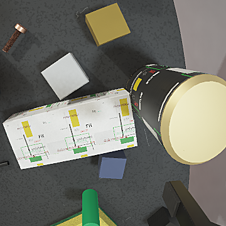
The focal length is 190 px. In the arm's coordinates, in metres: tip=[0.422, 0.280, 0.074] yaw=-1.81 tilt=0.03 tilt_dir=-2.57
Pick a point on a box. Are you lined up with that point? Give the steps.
Box: at (72, 129)
Where the gripper would land: (78, 125)
Offset right in the picture ≈ -0.006 m
Offset up in the picture ≈ -0.005 m
Picture right, in the arm's axes = (cos(yaw), sin(yaw)) = (cos(-1.81), sin(-1.81)) = (-0.237, -0.972)
Picture up, in the arm's axes = (-sin(yaw), cos(yaw)) = (0.972, -0.237)
Move = offset right × picture right + offset up × picture up = -0.006 × (-0.237, -0.972) + (-0.005) × (0.972, -0.237) = (-0.003, 0.007) m
New position = tip + move = (0.422, 0.280) + (-0.003, 0.007) = (0.419, 0.287) m
Length of the move = √((-0.003)² + 0.007²) = 0.008 m
Lined up (within 0.02 m)? 0.008 < 0.02, so yes
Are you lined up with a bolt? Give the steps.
Bolt: at (14, 36)
Where the gripper would land: (78, 125)
Offset right in the picture ≈ -0.071 m
Offset up in the picture ≈ 0.098 m
Picture right, in the arm's axes = (cos(yaw), sin(yaw)) = (cos(-1.81), sin(-1.81)) = (-0.237, -0.972)
Picture up, in the arm's axes = (-sin(yaw), cos(yaw)) = (0.972, -0.237)
Move = offset right × picture right + offset up × picture up = -0.071 × (-0.237, -0.972) + 0.098 × (0.972, -0.237) = (0.112, 0.046) m
New position = tip + move = (0.422, 0.280) + (0.112, 0.046) = (0.534, 0.326) m
Length of the move = √(0.112² + 0.046²) = 0.121 m
Lined up (within 0.02 m)? 0.121 ≥ 0.02, so no
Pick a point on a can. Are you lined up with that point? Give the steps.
Can: at (184, 110)
Where the gripper would land: (78, 125)
Offset right in the picture ≈ 0.068 m
Offset up in the picture ≈ 0.040 m
Picture right, in the arm's axes = (cos(yaw), sin(yaw)) = (cos(-1.81), sin(-1.81)) = (-0.237, -0.972)
Picture up, in the arm's axes = (-sin(yaw), cos(yaw)) = (0.972, -0.237)
Move = offset right × picture right + offset up × picture up = 0.068 × (-0.237, -0.972) + 0.040 × (0.972, -0.237) = (0.023, -0.076) m
New position = tip + move = (0.422, 0.280) + (0.023, -0.076) = (0.445, 0.204) m
Length of the move = √(0.023² + (-0.076)²) = 0.079 m
Lined up (within 0.02 m)? 0.079 ≥ 0.02, so no
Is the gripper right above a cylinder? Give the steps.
Cylinder: at (90, 212)
Where the gripper would land: (78, 125)
Offset right in the picture ≈ 0.013 m
Offset up in the picture ≈ -0.112 m
Picture right, in the arm's axes = (cos(yaw), sin(yaw)) = (cos(-1.81), sin(-1.81)) = (-0.237, -0.972)
Picture up, in the arm's axes = (-sin(yaw), cos(yaw)) = (0.972, -0.237)
Move = offset right × picture right + offset up × picture up = 0.013 × (-0.237, -0.972) + (-0.112) × (0.972, -0.237) = (-0.112, 0.014) m
New position = tip + move = (0.422, 0.280) + (-0.112, 0.014) = (0.310, 0.294) m
Length of the move = √((-0.112)² + 0.014²) = 0.113 m
Lined up (within 0.02 m)? 0.113 ≥ 0.02, so no
